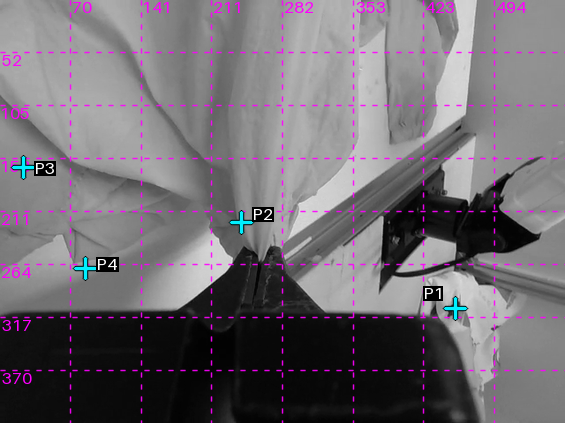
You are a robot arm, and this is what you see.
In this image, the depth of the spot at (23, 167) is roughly 0.138 m.
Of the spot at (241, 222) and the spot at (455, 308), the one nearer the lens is the spot at (241, 222).
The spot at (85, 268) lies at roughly 0.181 m from the camera.
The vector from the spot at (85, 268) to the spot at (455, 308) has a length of 0.653 m.
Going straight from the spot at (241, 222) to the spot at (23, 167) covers 0.092 m.
